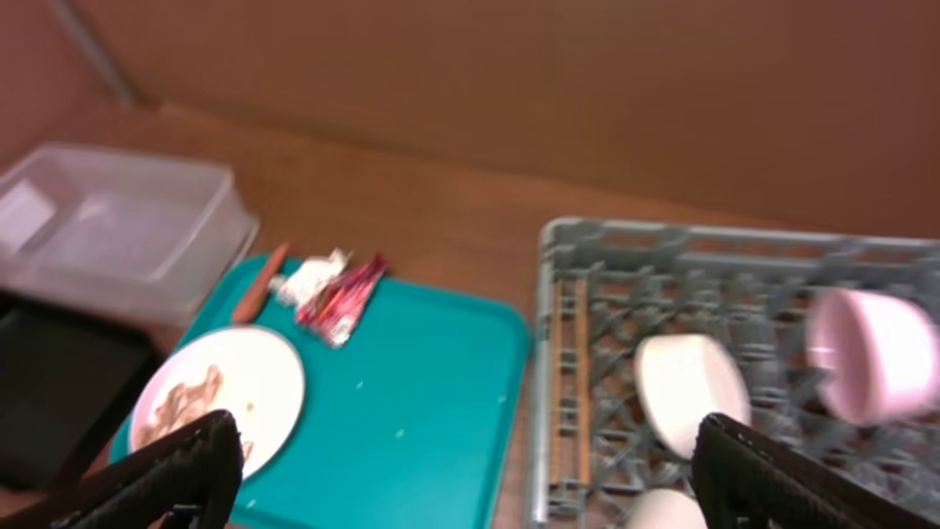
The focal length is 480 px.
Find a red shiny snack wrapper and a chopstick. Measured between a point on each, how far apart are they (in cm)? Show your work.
Red shiny snack wrapper: at (331, 315), depth ~ 58.3 cm
Chopstick: at (582, 340), depth ~ 54.3 cm
Gap across the image ~ 29.9 cm
Depth gap = 58.3 - 54.3 = 4.0 cm
Distance = sqrt(gap across the image**2 + depth gap**2) = sqrt(29.9**2 + 4.0**2) = 30.2 cm
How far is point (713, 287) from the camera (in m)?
0.56
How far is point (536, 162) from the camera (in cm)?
72.9
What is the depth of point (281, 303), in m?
0.62
